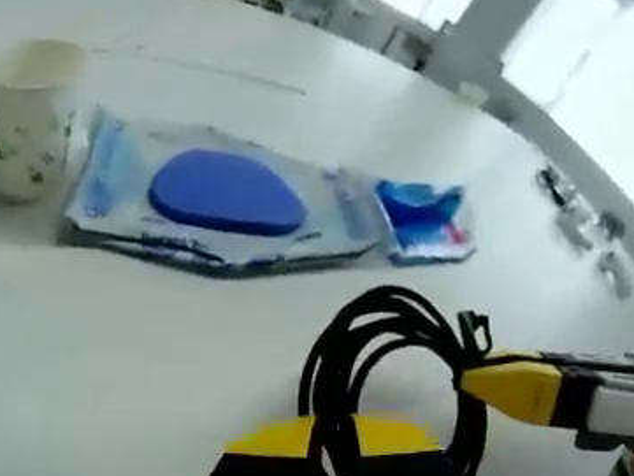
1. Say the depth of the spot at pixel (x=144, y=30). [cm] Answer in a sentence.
The range from the camera to the spot at pixel (x=144, y=30) is 44.0 centimetres.
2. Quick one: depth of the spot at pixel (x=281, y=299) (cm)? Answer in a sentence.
Seen from the camera, the spot at pixel (x=281, y=299) lies at a depth of 22.0 centimetres.
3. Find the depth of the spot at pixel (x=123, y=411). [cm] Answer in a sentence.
The depth of the spot at pixel (x=123, y=411) is 13.2 centimetres.
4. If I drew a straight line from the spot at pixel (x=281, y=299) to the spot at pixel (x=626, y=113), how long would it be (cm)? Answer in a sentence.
As the crow flies, the spot at pixel (x=281, y=299) to the spot at pixel (x=626, y=113) is 251.9 centimetres.
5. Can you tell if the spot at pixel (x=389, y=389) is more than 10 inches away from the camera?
no
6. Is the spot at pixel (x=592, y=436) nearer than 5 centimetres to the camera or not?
no
